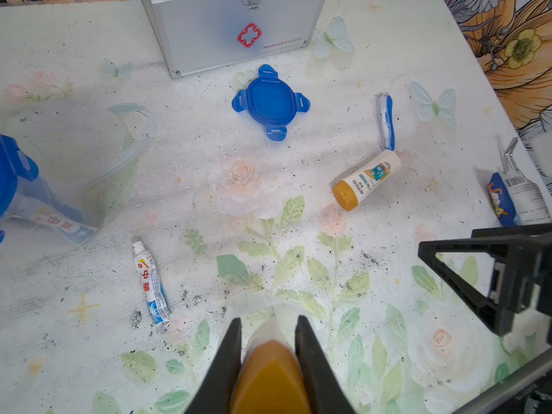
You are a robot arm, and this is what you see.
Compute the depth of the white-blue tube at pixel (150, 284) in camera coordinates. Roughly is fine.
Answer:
27 centimetres.
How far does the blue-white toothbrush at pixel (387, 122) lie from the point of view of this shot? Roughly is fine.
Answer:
41 centimetres.
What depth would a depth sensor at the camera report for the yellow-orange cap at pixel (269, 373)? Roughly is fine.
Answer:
7 centimetres.
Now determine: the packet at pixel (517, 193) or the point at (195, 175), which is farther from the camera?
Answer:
The packet at pixel (517, 193).
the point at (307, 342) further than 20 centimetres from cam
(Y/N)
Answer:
N.
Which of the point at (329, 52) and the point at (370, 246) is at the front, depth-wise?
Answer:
The point at (370, 246).
